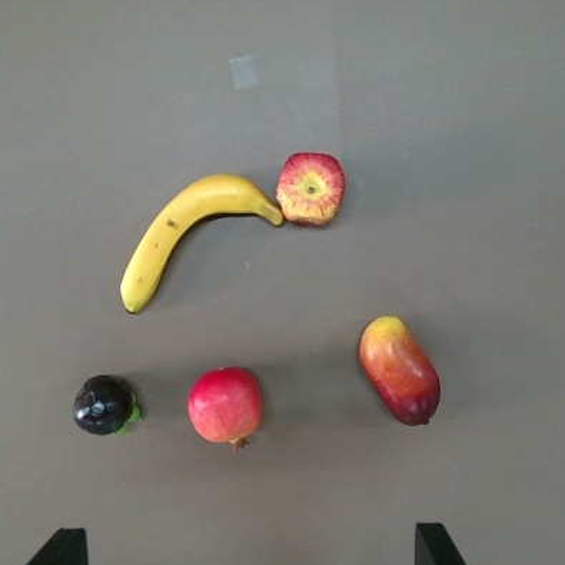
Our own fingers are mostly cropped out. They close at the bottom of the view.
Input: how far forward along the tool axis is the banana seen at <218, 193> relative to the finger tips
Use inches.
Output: 15.3 in
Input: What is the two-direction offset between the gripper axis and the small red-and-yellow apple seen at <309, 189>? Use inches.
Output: 1.1 in to the right and 6.2 in up
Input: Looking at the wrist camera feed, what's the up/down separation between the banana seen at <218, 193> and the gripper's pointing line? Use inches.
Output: 6.3 in up
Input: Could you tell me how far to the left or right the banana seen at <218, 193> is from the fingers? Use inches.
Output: 2.4 in to the left
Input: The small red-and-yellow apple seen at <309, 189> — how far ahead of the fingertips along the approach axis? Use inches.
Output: 14.2 in
